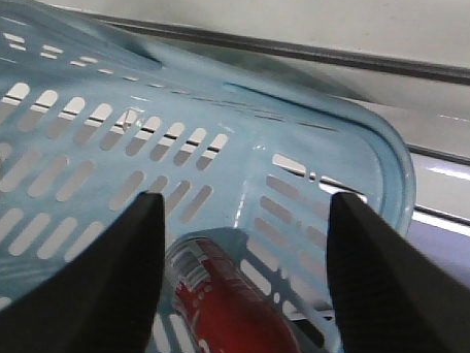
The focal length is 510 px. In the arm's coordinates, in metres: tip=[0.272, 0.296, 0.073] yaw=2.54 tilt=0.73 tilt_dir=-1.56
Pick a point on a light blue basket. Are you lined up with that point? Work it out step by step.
Light blue basket: at (96, 114)
Going straight down, the gripper lands at: (365, 224)
Offset right in the picture ≈ -0.179 m
Offset up in the picture ≈ 0.064 m
Picture right, in the arm's axes = (cos(yaw), sin(yaw)) = (cos(2.54), sin(2.54)) = (-0.824, 0.566)
Picture up, in the arm's axes = (-sin(yaw), cos(yaw)) = (-0.566, -0.824)
Move = offset right × picture right + offset up × picture up = -0.179 × (-0.824, 0.566) + 0.064 × (-0.566, -0.824) = (0.111, -0.154) m
New position = tip + move = (0.272, 0.296) + (0.111, -0.154) = (0.383, 0.142) m
Distance to move = √(0.111² + (-0.154)²) = 0.190 m
Lined up (within 0.02 m)? 0.190 ≥ 0.02, so no
